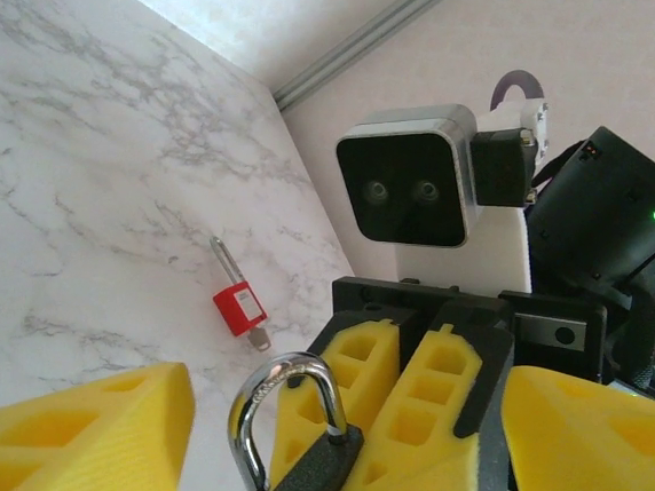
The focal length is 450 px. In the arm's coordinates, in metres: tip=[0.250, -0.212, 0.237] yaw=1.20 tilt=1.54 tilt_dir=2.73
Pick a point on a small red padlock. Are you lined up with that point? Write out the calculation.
Small red padlock: at (243, 313)
Where the gripper would land if it went straight down: below the image
Gap right in the image ≈ 0.107 m
Gap up in the image ≈ 0.263 m
Image right, in the arm's axes = (cos(yaw), sin(yaw)) = (cos(1.20), sin(1.20)) = (0.362, 0.932)
Image up, in the arm's axes = (-sin(yaw), cos(yaw)) = (-0.932, 0.362)
Move = gap right * image right + gap up * image up = 0.107 * (0.362, 0.932) + 0.263 * (-0.932, 0.362) = (-0.206, 0.195) m
Goal = tip + move = (0.250, -0.212) + (-0.206, 0.195) = (0.044, -0.017) m
Distance to move = sqrt((-0.206)^2 + 0.195^2) = 0.284 m
Lined up (within 0.02 m)? 0.284 >= 0.02, so no
